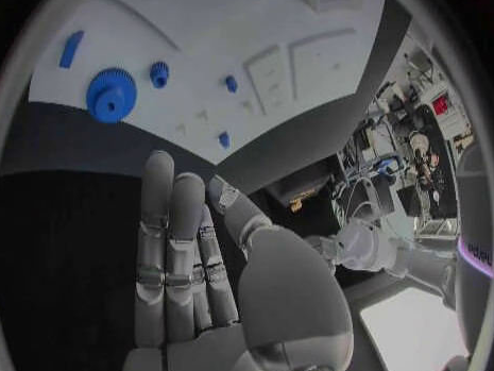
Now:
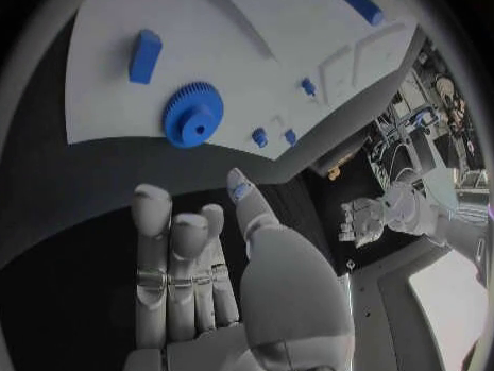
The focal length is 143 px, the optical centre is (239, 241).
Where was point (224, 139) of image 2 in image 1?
[150, 126]
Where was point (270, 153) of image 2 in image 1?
[207, 155]
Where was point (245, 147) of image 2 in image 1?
[174, 139]
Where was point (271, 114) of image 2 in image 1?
[196, 108]
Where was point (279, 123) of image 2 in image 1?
[209, 122]
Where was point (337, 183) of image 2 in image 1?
[296, 216]
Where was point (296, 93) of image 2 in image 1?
[221, 91]
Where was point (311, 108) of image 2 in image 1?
[245, 114]
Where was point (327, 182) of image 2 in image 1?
[289, 213]
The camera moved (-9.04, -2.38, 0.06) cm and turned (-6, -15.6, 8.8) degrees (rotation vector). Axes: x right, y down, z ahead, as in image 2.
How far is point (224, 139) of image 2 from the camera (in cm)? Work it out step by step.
In image 1: (150, 126)
Lens distortion: too large to triangulate
Estimated depth ~ 18.1 cm
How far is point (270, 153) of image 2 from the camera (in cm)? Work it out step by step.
In image 1: (207, 155)
Lens distortion: too large to triangulate
Estimated depth ~ 30.1 cm
